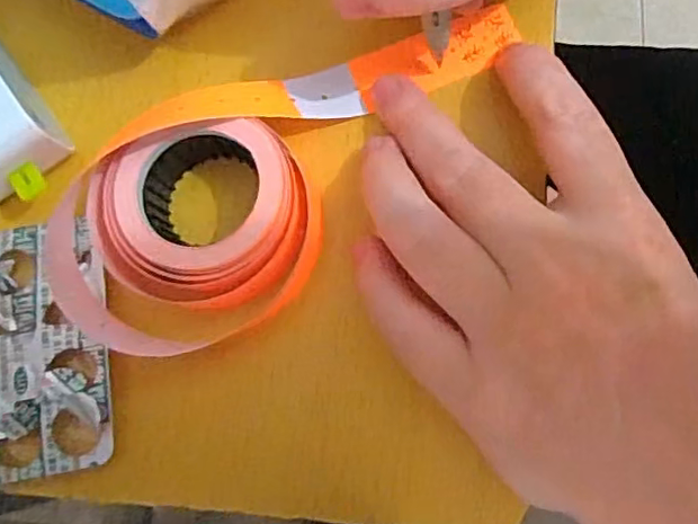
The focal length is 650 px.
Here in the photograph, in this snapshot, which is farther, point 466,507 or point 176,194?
point 176,194

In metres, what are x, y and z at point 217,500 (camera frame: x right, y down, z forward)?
(-0.038, 0.071, 0.207)

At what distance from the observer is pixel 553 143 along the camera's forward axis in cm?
18.5

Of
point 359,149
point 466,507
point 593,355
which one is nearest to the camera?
point 593,355

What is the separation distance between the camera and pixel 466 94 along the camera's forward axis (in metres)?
0.220

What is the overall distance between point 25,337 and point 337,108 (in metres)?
0.121

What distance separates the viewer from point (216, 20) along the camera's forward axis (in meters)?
0.233

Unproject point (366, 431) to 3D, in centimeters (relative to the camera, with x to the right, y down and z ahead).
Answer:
(0.6, 5.2, 20.7)

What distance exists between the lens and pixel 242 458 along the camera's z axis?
210mm

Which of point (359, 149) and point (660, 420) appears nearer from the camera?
point (660, 420)

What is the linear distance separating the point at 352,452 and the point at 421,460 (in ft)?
0.070

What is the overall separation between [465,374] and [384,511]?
0.054 meters

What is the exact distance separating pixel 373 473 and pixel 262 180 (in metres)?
0.095

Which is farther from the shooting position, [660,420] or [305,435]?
[305,435]

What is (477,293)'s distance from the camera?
0.174 meters

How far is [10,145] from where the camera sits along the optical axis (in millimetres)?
210

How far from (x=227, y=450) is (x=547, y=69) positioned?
0.154 metres

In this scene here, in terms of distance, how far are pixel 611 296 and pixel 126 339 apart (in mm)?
139

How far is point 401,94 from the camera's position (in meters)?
0.208

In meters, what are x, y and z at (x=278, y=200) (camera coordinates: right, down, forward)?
(-0.020, -0.019, 0.198)

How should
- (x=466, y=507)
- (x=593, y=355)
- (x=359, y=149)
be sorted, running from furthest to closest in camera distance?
1. (x=359, y=149)
2. (x=466, y=507)
3. (x=593, y=355)

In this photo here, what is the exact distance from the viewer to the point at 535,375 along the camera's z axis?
17.3 cm

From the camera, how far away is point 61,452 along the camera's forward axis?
208 millimetres
